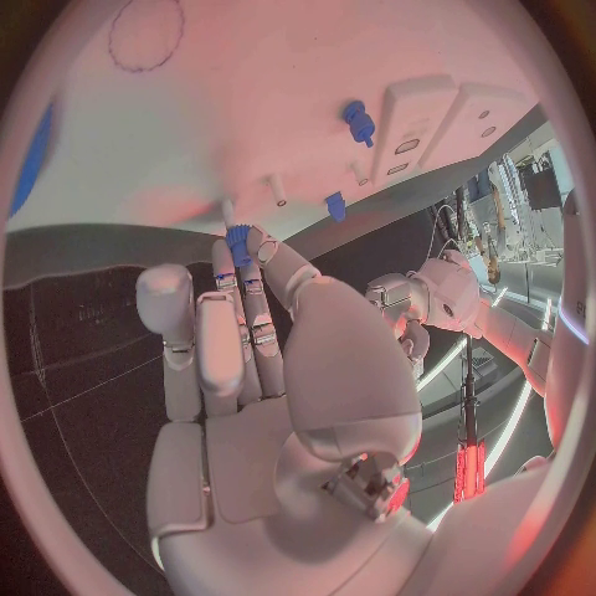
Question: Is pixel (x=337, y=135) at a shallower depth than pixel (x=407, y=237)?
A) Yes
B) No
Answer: A) Yes

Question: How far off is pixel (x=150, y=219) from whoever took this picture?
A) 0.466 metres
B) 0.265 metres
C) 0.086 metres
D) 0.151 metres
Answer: C) 0.086 metres

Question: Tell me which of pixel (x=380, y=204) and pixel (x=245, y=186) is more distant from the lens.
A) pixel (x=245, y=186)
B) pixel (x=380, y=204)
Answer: B) pixel (x=380, y=204)

